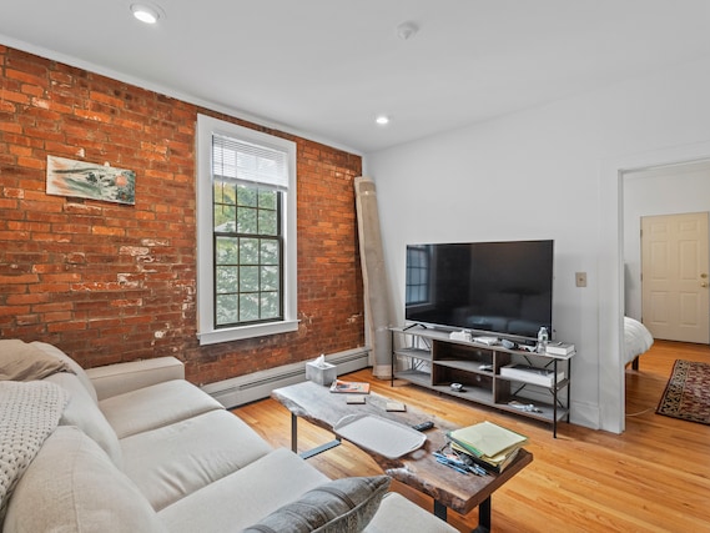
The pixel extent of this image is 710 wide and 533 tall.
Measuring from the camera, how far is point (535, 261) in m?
2.94

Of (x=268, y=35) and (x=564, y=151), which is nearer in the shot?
(x=268, y=35)

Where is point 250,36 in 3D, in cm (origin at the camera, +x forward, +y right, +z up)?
(222, -64, 140)

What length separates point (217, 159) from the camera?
3204 mm

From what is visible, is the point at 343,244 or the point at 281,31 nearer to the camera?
the point at 281,31

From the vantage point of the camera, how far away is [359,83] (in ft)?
9.16

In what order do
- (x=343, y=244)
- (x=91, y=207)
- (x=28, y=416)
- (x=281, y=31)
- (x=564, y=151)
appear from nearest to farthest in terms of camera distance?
(x=28, y=416), (x=281, y=31), (x=91, y=207), (x=564, y=151), (x=343, y=244)

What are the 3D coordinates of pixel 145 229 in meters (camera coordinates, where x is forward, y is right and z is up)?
(2.80, -1.61, 0.29)

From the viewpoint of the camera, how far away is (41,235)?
2375mm

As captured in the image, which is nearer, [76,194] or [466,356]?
[76,194]

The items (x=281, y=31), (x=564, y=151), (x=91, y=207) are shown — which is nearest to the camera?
(x=281, y=31)

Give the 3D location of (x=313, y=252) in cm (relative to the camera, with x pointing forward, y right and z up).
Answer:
(397, -45, 15)

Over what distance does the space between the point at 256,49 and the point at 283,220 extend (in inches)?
65.3

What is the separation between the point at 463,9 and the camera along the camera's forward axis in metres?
1.98

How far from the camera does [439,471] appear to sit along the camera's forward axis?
5.00 feet

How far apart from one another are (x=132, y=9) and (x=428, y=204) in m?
2.93

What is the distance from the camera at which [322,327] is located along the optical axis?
159 inches

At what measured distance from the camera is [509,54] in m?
2.39

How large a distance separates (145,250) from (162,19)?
5.13 ft

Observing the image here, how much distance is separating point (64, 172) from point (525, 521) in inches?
136

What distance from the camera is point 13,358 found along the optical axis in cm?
175

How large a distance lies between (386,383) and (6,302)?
316 centimetres

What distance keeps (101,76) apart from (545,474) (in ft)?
13.1
